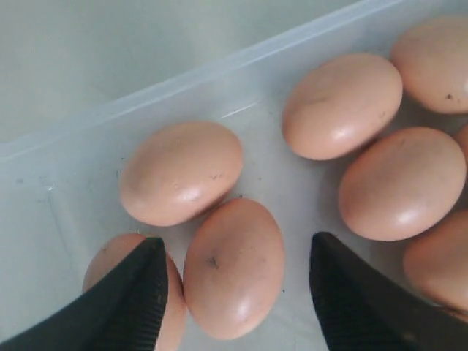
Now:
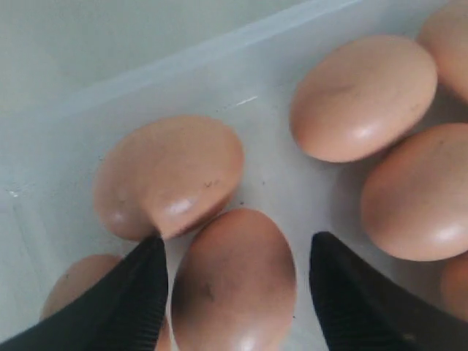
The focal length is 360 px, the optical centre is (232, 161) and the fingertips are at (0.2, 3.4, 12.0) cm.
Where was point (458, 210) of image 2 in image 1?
[417, 198]
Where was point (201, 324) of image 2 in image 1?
[208, 287]
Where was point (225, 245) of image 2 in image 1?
[227, 227]
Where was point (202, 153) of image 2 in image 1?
[209, 151]
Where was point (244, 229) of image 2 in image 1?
[242, 215]
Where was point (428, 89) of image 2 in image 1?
[395, 98]
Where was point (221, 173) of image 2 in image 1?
[225, 168]
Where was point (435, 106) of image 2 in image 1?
[400, 112]
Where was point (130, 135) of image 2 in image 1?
[149, 138]
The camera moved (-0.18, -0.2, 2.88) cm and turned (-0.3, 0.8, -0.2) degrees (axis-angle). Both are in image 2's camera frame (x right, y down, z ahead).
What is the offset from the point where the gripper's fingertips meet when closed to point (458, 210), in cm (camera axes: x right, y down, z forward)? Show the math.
Same point in image 1: (417, 198)
Lens distortion: small
Corrected for the turn = (417, 198) rotated by (0.3, -0.8, 0.2) degrees = (410, 196)
Disparity in x = 410 − 458 = -48 px
Pixels from centre = 410 − 232 = 178 px
Depth = (focal length × move right − pixels from centre × move ahead) ÷ disparity = (360 × (-0.18) − 178 × 2.88) ÷ (-48) = (-64.8 − 512.64) ÷ (-48) = -577.44 ÷ (-48) = 12.0 cm
Right of the camera = (x − centre x) × depth ÷ focal length = (458 − 232) × 12.0 ÷ 360 = 7.5 cm
Down from the camera = (y − centre y) × depth ÷ focal length = (210 − 161) × 12.0 ÷ 360 = 1.6 cm
From the fingertips = (right, down, depth) − fingertips = (7.5, 1.6, 12.0) − (0.2, 3.4, 12.0) = (7.3, -1.8, 0.0) cm
Between the fingers? no
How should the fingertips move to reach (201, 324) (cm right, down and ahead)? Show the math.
Same point in image 1: (208, 287)
Lens distortion: small
Corrected for the turn = (208, 287) rotated by (0.3, -0.8, 0.2) degrees = (203, 285)
Disparity in y = 285 − 324 = -39 px
Pixels from centre = 285 − 161 = 124 px
Depth = (focal length × move down − pixels from centre × move ahead) ÷ disparity = (360 × (-0.2) − 124 × 2.88) ÷ (-39) = (-72 − 357.12) ÷ (-39) = -429.12 ÷ (-39) = 11.0 cm
Right of the camera = (x − centre x) × depth ÷ focal length = (201 − 232) × 11.0 ÷ 360 = -0.9 cm
Down from the camera = (y − centre y) × depth ÷ focal length = (324 − 161) × 11.0 ÷ 360 = 5.0 cm
From the fingertips = (right, down, depth) − fingertips = (-0.9, 5.0, 11.0) − (0.2, 3.4, 12.0) = (-1.1, 1.6, -1.0) cm
Between the fingers? maybe
